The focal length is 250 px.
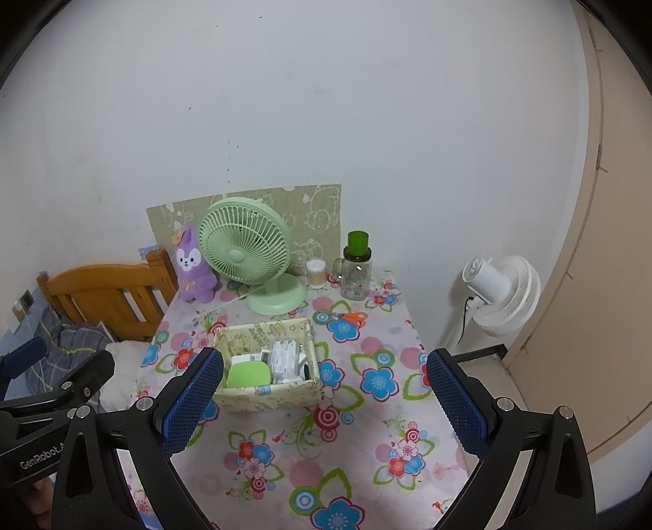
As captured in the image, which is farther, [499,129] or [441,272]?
[441,272]

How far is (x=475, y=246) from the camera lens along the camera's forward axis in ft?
2.60

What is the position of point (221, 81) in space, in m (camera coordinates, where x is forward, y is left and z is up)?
(0.439, 0.255, 0.489)

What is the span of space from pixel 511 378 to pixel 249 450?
1.51 m

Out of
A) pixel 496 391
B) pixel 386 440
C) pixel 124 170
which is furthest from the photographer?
pixel 496 391

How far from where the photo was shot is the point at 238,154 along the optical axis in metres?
0.57

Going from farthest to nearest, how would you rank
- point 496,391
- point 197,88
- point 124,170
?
point 496,391
point 124,170
point 197,88

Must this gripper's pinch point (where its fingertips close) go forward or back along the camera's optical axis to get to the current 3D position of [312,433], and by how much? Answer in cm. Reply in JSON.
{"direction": "forward", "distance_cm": 27.0}

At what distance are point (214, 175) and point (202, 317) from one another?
398 mm

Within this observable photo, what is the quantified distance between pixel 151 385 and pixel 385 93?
0.92 metres

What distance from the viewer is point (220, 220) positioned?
0.46m

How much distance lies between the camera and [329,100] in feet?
1.66

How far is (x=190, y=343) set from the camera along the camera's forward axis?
572 millimetres

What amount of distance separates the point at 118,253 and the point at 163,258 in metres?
0.23

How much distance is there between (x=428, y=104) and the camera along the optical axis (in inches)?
20.04

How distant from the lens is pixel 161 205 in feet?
2.02

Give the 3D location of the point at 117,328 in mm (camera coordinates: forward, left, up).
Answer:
(849, 953, -227)

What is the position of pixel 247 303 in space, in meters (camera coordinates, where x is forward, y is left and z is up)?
(0.693, 0.218, -0.071)

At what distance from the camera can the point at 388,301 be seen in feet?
2.24

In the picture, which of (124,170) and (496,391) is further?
(496,391)

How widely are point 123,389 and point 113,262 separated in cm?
48.9

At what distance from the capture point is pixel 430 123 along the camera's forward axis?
0.54 metres

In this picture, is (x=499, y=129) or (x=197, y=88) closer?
(x=197, y=88)

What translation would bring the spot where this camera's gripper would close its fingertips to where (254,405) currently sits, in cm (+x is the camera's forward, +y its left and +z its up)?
(27.8, 12.8, -19.5)

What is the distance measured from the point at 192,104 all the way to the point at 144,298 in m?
0.70

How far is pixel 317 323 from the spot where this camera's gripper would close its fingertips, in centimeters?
50.1

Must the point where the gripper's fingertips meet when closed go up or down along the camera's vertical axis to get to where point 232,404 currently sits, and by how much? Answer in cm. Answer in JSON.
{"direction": "down", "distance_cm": 19.4}
